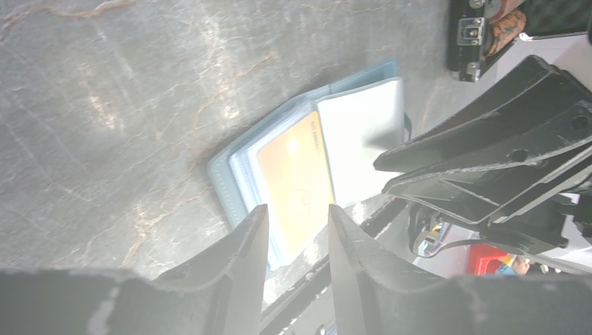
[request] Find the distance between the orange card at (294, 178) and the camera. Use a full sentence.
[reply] From the lens, the orange card at (294, 178) is about 20.4 centimeters away.
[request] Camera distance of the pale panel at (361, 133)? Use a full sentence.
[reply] From the look of it, the pale panel at (361, 133) is 23.0 centimeters from the camera.
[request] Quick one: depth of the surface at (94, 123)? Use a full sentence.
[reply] The distance between the lens and the surface at (94, 123) is 12.7 centimeters.
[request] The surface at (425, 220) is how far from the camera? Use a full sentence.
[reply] The scene depth at the surface at (425, 220) is 43.8 centimeters.
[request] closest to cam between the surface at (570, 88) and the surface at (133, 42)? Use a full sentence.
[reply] Comparing the surface at (570, 88) and the surface at (133, 42), the smaller distance from the camera belongs to the surface at (133, 42).
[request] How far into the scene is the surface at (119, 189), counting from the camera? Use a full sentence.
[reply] From where the picture was taken, the surface at (119, 189) is about 14.0 centimeters away.
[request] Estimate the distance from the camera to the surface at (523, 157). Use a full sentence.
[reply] Seen from the camera, the surface at (523, 157) lies at a depth of 18.5 centimeters.
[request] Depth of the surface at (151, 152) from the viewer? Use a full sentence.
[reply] The estimated depth of the surface at (151, 152) from the camera is 14.6 centimeters.
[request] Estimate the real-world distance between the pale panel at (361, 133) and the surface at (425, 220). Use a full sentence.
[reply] The surface at (425, 220) lies at a distance from the pale panel at (361, 133) of about 26.3 centimeters.
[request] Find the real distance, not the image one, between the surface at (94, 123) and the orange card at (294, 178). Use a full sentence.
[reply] Taking depth into account, the surface at (94, 123) and the orange card at (294, 178) are 11.2 centimeters apart.
